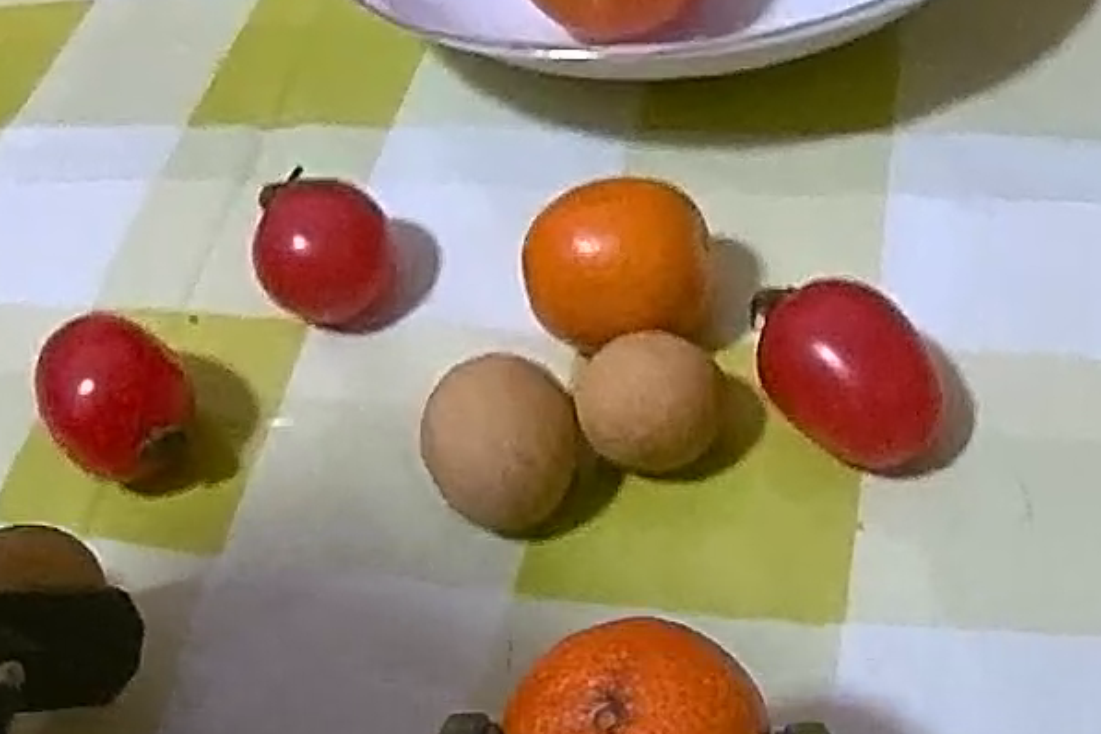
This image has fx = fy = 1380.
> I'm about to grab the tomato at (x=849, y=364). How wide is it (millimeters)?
~26 millimeters
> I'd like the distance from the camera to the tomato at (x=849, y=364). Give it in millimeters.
~225 millimeters
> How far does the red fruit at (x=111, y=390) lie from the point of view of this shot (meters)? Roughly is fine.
~0.24 meters
